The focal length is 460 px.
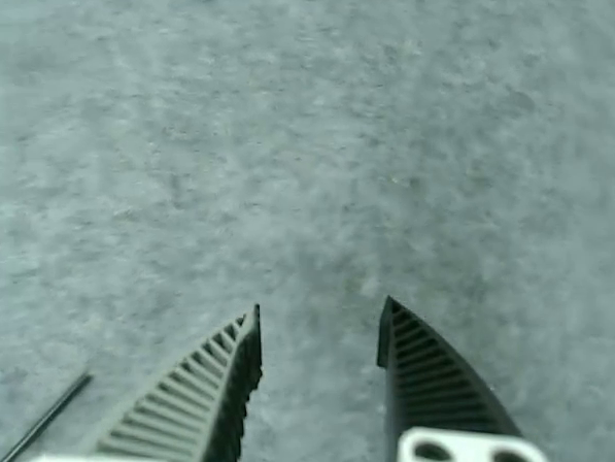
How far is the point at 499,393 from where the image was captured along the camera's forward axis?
0.18m

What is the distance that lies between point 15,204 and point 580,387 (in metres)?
0.24

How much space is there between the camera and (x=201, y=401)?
0.294 feet

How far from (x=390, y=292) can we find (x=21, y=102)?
0.18 m

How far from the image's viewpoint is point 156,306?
7.39 inches

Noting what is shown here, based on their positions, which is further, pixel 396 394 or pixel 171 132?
pixel 171 132

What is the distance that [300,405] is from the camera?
0.18 m

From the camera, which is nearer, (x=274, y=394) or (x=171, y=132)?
(x=274, y=394)

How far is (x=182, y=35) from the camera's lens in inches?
8.58

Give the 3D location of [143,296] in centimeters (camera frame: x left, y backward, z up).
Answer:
(6.6, -18.9, -2.7)

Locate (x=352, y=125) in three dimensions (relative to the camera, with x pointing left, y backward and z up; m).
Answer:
(-0.021, -0.211, 0.048)

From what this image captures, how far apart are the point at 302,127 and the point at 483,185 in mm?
85

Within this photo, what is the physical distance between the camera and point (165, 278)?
19.1 cm

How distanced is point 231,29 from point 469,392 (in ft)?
0.64

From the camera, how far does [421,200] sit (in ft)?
0.67

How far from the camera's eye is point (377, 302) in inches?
7.57

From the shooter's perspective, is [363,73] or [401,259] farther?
[363,73]
